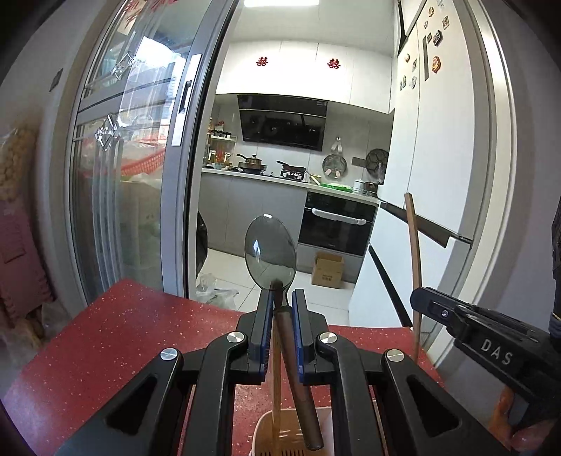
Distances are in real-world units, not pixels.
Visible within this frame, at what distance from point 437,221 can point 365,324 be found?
63.4 centimetres

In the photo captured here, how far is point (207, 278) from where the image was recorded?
2.669 feet

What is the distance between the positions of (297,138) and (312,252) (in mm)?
1163

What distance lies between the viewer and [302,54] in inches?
57.25

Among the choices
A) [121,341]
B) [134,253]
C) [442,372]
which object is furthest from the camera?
[134,253]

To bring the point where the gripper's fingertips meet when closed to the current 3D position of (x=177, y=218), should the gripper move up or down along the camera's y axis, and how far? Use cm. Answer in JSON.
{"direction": "up", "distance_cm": 8.1}

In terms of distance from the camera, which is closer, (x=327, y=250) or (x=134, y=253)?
(x=134, y=253)

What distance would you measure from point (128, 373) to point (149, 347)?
7.0cm

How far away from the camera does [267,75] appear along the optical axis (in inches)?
61.97

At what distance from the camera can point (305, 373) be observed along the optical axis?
0.065m

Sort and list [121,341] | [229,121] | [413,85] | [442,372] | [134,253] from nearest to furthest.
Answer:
1. [121,341]
2. [442,372]
3. [134,253]
4. [413,85]
5. [229,121]

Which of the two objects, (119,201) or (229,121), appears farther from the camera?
(229,121)

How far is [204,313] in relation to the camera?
1.381 feet

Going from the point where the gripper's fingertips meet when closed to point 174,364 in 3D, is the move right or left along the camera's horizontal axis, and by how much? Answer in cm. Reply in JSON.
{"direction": "left", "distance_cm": 3.6}

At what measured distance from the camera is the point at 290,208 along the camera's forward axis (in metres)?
1.806

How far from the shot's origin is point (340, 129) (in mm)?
1957

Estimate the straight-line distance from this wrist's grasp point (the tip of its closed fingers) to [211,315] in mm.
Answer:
349

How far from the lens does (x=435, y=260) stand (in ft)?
1.553

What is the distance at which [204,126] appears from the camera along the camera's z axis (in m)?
0.399

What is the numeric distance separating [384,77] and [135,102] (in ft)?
6.415

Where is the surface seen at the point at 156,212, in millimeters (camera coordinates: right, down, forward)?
(-374, -82, 564)

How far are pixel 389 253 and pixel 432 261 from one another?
391mm

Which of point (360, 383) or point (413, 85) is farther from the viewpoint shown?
point (413, 85)

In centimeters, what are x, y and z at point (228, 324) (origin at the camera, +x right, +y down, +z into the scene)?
(-11.0, 17.0, 40.2)

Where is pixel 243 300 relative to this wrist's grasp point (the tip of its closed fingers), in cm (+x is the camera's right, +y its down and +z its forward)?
(-26.0, 37.1, 126.5)

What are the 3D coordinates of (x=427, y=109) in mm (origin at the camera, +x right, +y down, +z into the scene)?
(546, -493, 572)

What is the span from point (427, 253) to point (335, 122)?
188.8cm
